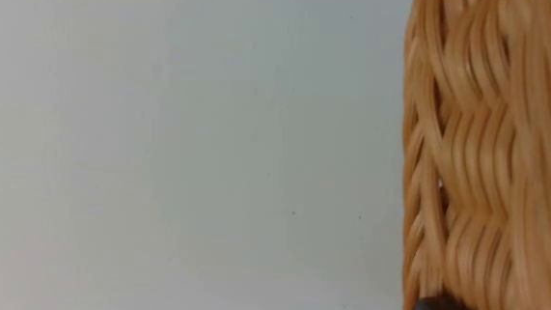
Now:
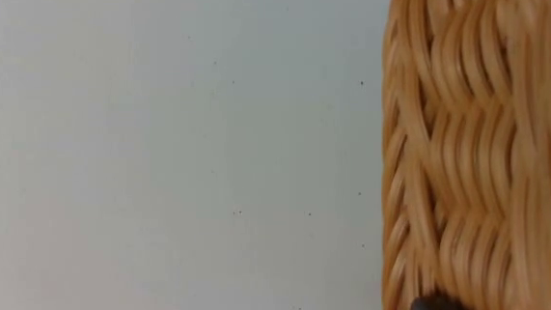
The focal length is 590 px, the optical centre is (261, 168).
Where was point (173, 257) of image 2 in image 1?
[237, 253]
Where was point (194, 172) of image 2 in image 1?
[260, 171]
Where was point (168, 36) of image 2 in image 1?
[241, 37]
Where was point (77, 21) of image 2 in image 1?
[156, 22]
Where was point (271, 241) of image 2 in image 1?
[332, 242]
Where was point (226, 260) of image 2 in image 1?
[287, 258]
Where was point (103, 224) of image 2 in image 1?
[173, 218]
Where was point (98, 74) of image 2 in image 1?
[174, 74]
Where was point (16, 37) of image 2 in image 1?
[99, 36]
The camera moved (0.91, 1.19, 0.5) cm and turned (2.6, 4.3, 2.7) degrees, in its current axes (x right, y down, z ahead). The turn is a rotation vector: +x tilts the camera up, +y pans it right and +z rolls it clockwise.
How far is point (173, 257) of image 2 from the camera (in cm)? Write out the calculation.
Same point in image 1: (237, 253)
Lens distortion: small
With the camera's turn undone = (237, 253) rotated by (-2.6, -4.3, -2.7) degrees = (197, 283)
Parallax in y = 283 − 257 = 26 px
Pixels from centre = 283 − 168 = 115 px
Depth = (focal length × move down − pixels from centre × move ahead) / parallax = (590 × 1.19 − 115 × 0.5) / 26 = (702.1 − 57.5) / 26 = 644.6 / 26 = 24.8 cm
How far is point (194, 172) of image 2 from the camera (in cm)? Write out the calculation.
Same point in image 1: (260, 171)
Lens distortion: small
With the camera's turn undone = (260, 171) rotated by (-2.6, -4.3, -2.7) degrees = (216, 199)
Parallax in y = 199 − 172 = 27 px
Pixels from centre = 199 − 168 = 31 px
Depth = (focal length × move down − pixels from centre × move ahead) / parallax = (590 × 1.19 − 31 × 0.5) / 27 = (702.1 − 15.5) / 27 = 686.6 / 27 = 25.4 cm
